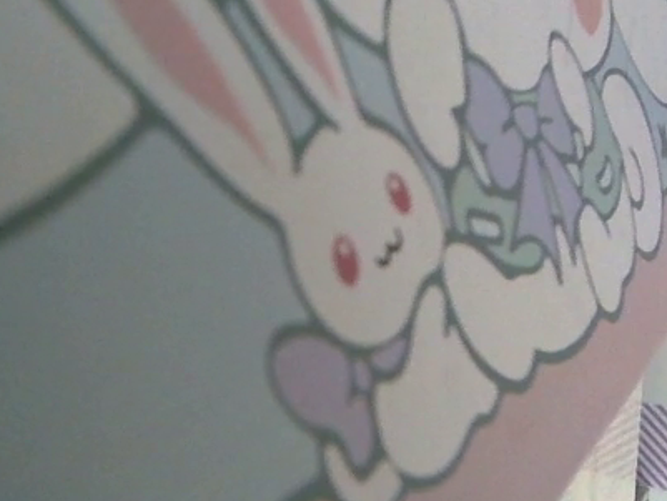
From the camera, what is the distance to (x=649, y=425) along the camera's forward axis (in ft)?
2.078

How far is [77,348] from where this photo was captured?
0.110 ft

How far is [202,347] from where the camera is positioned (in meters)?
0.038

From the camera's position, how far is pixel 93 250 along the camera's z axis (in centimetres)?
3.5

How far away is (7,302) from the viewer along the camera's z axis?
0.032m

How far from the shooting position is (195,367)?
0.124 ft

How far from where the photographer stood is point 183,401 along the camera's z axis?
1.45 inches

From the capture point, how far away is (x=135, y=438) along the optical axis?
3.4cm

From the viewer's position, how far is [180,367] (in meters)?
0.037
